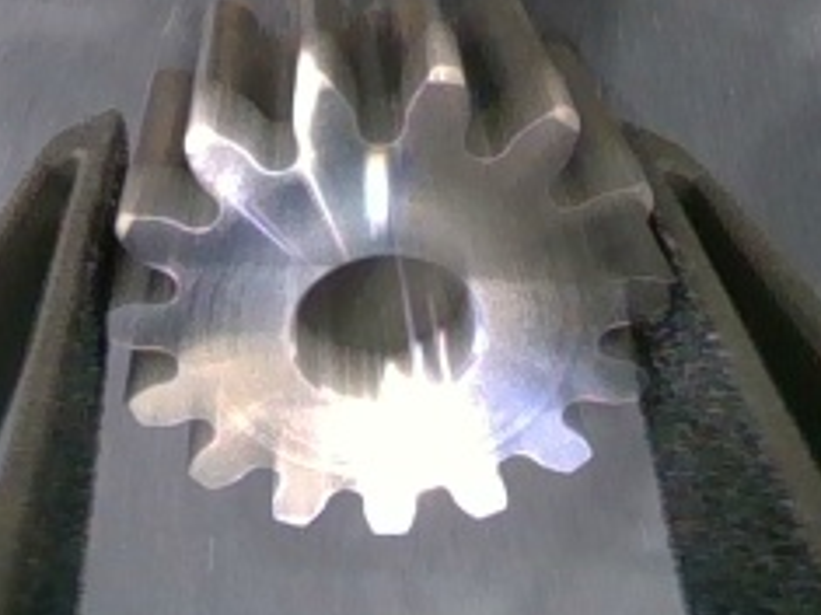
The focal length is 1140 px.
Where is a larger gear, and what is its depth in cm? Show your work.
Position in the image: (386, 204)
Edge pixels: (126, 184), (630, 314)
Apparent size = sqrt((630 - 126)^2 + (314 - 184)^2) = 520 px
Physical size: about 4.7 cm
Depth = focal length * physical size / apparent size = 1140 * 4.7 / 520 = 10.3 cm
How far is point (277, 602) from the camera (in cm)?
18.7
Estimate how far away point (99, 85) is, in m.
0.140
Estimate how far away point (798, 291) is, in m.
0.095
